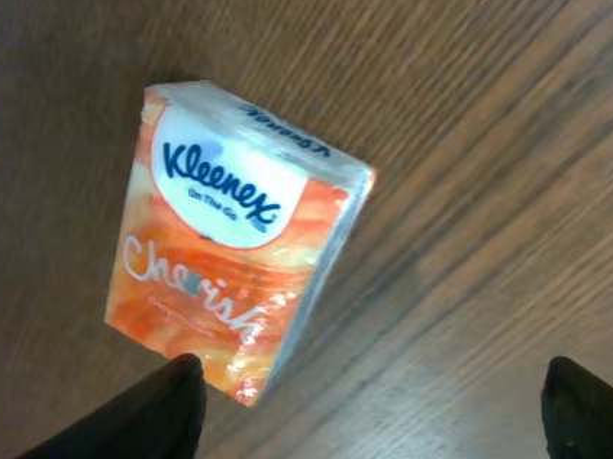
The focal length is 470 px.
Operator: How far is the small orange packet near x=247, y=196 displaced vertically from the end effector's aim, in the end effector frame?
[A] down by 30 millimetres
[B] up by 30 millimetres
Robot: B
